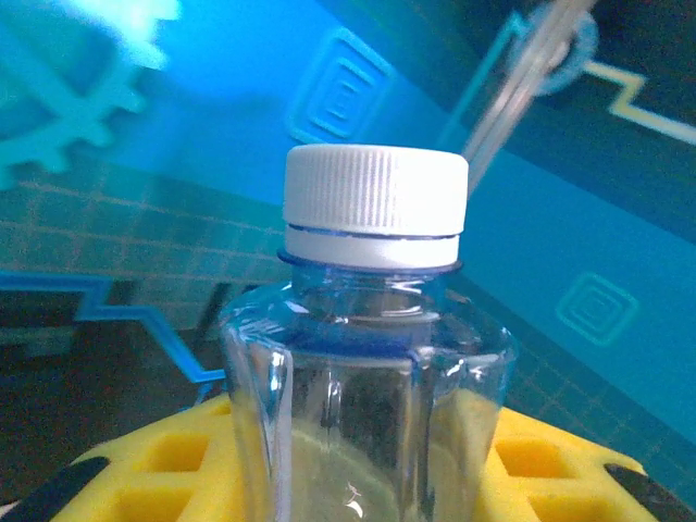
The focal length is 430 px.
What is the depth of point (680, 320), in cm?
48.8
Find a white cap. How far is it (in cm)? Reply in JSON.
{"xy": [365, 206], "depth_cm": 6.5}
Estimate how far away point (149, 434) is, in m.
0.068
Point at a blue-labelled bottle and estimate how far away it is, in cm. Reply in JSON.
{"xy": [368, 375], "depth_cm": 5.8}
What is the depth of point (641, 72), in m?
0.530
